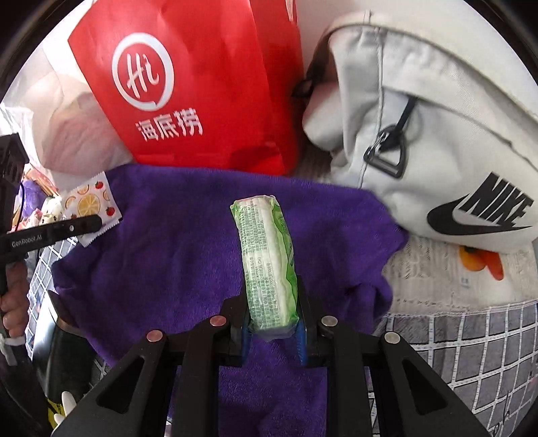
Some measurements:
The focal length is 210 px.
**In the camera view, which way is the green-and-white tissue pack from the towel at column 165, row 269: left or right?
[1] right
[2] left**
[1]

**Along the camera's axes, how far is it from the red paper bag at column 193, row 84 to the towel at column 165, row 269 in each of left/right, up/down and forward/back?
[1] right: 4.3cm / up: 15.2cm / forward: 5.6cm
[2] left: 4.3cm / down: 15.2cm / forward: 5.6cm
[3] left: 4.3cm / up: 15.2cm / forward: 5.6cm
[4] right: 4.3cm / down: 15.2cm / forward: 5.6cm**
[2]

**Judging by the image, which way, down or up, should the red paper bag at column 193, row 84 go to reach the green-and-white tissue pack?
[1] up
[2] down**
[2]

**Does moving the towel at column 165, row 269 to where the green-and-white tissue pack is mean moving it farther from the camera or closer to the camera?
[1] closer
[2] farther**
[1]

